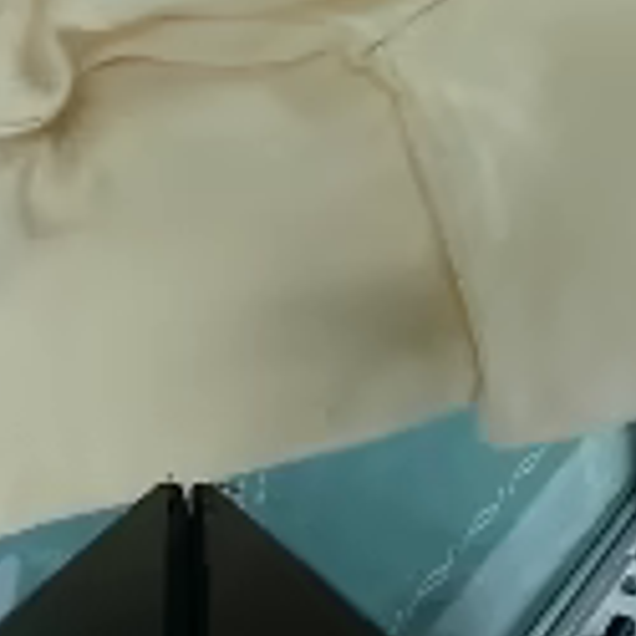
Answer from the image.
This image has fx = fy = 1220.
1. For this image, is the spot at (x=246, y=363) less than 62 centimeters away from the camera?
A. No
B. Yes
B
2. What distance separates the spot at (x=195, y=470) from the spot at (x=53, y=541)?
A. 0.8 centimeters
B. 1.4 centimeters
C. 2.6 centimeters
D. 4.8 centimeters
D
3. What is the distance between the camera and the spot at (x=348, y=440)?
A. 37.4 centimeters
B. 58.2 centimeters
A
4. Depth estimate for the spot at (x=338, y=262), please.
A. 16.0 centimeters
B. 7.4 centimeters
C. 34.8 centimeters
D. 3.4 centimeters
C
